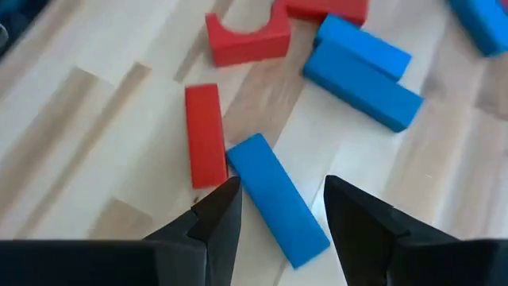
Query: How should the gripper move laterally to line up with the red bar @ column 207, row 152: to the right or to the left?
Result: left
Query: Is the red bar to the right of the thin blue block @ column 337, row 71 or to the left of it, in the image?
Result: left
Query: Tell me whether the thin blue block @ column 337, row 71 needs to go down or up in the image to reach the red bar.
Result: down
